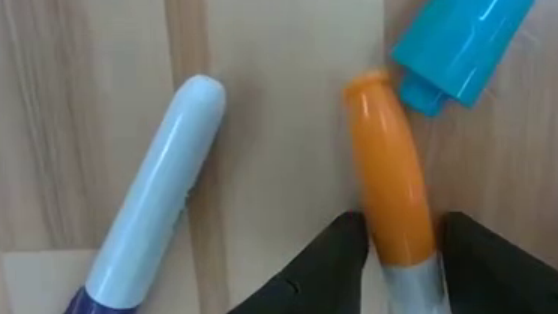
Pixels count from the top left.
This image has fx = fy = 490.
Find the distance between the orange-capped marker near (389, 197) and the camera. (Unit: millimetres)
83 mm.
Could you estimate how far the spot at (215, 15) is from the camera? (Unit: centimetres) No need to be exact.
9 cm.
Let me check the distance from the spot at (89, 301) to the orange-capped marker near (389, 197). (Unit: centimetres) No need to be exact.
6 cm.
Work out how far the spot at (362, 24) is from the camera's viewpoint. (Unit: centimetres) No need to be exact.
8 cm.
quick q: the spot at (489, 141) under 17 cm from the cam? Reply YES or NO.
YES.
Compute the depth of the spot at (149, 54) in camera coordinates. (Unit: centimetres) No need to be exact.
9 cm.
